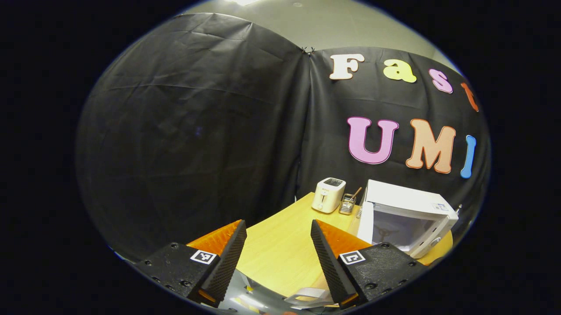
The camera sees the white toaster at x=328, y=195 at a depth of 63.2 cm.
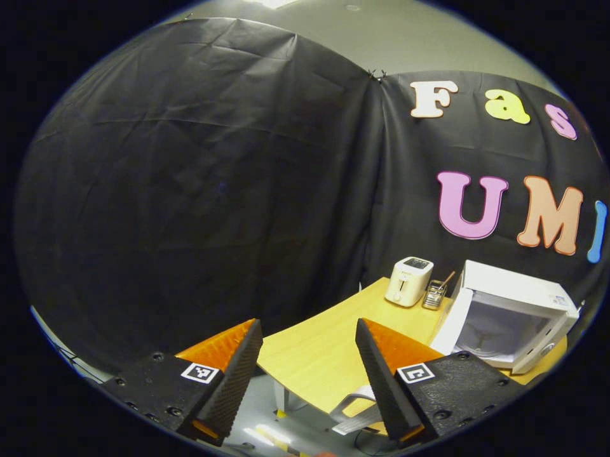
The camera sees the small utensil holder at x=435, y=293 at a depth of 59.3 cm.
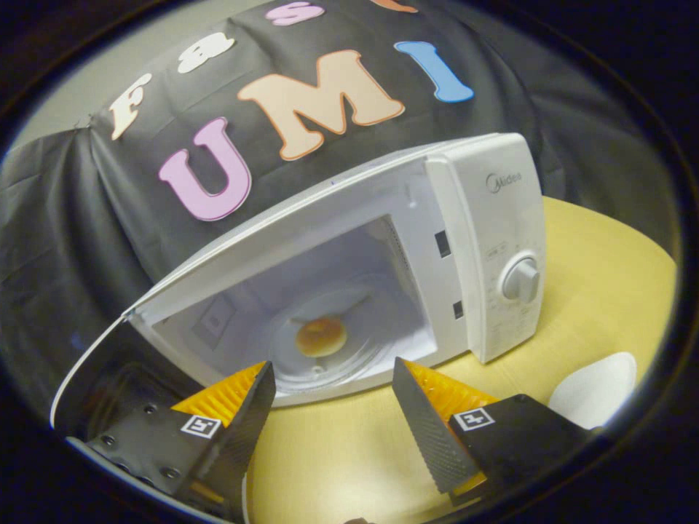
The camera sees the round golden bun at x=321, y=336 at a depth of 32.1 cm.
